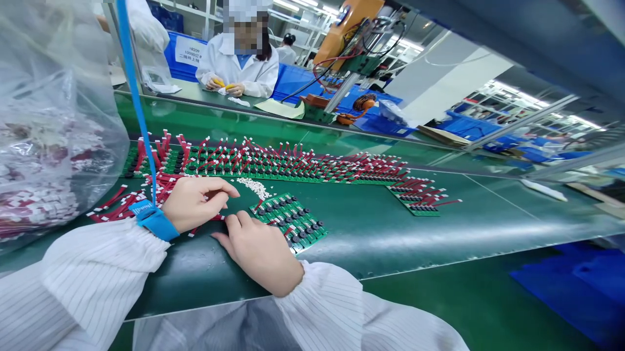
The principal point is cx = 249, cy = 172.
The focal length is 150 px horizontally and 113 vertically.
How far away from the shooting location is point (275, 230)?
0.20 metres

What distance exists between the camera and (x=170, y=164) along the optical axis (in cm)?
30.3

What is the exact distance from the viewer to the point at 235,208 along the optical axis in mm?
266

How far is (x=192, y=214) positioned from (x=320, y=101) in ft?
3.01

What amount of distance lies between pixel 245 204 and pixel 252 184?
63mm

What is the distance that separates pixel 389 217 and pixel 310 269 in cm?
30.9

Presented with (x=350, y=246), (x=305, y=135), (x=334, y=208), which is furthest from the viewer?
(x=305, y=135)

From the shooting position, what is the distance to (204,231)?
24.4cm

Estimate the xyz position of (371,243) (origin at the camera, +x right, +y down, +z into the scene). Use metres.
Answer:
(0.221, 0.170, 0.279)

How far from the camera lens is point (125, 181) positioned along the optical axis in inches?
10.20

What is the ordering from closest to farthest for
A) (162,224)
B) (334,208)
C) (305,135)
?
1. (162,224)
2. (334,208)
3. (305,135)

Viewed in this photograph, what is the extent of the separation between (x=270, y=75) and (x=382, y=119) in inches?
31.52

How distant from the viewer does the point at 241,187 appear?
11.96 inches

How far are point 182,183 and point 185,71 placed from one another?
180.7 cm

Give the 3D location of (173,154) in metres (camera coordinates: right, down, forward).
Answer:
(-0.162, -0.055, 0.328)

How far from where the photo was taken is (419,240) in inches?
12.47

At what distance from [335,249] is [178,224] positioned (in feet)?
0.82

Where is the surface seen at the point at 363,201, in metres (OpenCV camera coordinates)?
(0.272, 0.089, 0.368)

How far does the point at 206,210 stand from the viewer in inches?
6.47

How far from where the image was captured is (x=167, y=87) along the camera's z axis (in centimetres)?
58.9

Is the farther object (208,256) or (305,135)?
(305,135)
